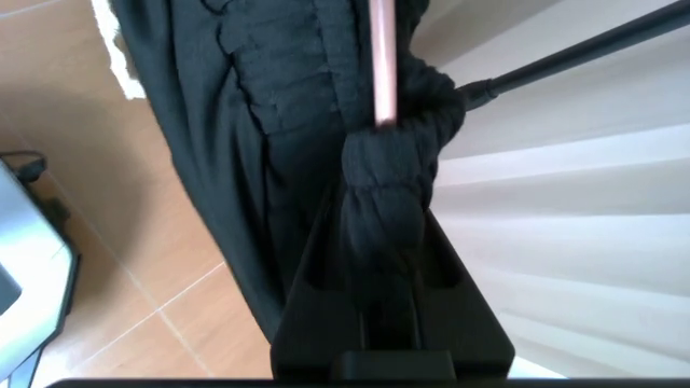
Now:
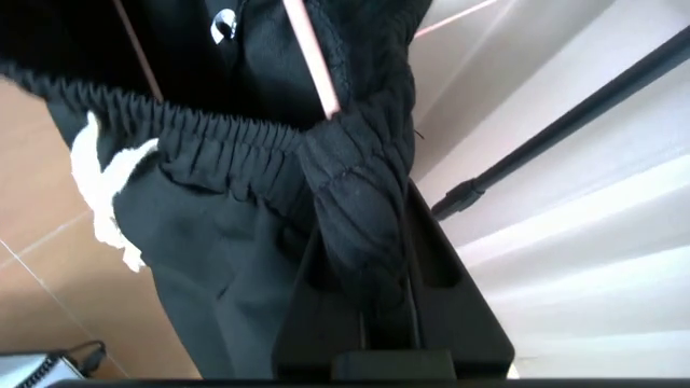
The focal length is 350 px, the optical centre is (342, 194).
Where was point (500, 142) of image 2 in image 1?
[522, 56]
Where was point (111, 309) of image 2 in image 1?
[56, 126]
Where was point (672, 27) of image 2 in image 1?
out of view
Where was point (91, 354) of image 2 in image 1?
[29, 164]
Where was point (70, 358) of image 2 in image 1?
[5, 162]
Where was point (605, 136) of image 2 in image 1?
[634, 78]
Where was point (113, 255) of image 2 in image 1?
[63, 67]
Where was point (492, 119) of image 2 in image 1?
[525, 25]
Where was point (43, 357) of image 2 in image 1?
out of view
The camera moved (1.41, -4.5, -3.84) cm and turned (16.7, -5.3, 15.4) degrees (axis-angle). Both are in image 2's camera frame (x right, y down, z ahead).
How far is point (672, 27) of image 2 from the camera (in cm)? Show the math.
Match in image 1: out of view, so can't triangulate
Depth by eye ~ 39.8 cm
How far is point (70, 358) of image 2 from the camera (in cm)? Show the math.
Match in image 1: (5, 162)
Lens distortion: too large to triangulate
Depth by eye ~ 71.5 cm
